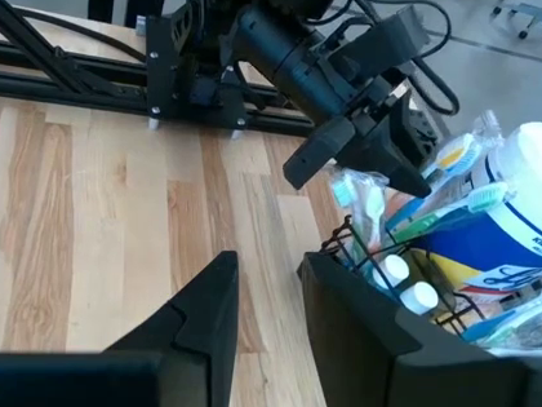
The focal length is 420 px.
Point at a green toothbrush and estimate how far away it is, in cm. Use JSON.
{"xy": [487, 195], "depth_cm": 32.1}
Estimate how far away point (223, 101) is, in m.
0.53
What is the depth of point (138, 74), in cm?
52.6
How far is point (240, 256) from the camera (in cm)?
43.2
